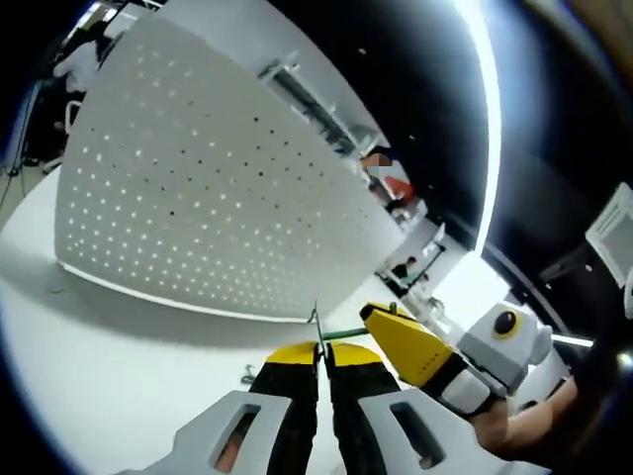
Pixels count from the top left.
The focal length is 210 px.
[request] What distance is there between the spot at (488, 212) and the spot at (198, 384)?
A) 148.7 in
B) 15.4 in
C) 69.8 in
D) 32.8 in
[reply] A
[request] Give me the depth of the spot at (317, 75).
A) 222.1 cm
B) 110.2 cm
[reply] A
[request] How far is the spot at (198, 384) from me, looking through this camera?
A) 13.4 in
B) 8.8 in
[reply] B
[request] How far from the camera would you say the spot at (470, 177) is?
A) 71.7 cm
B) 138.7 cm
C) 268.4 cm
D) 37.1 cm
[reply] C
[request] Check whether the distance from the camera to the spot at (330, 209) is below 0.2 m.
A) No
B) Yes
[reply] A
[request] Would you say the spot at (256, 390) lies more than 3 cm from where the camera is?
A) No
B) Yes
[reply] B
